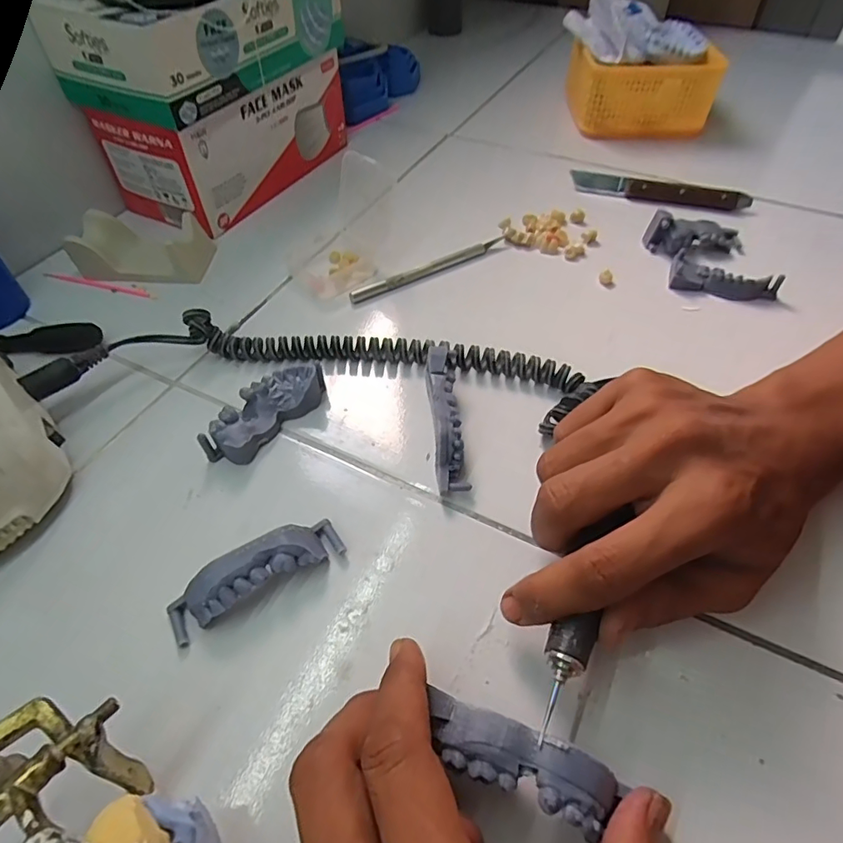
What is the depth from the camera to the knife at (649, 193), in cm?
46.1
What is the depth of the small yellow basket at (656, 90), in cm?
53.6
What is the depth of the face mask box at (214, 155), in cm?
45.9
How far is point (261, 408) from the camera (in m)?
0.291
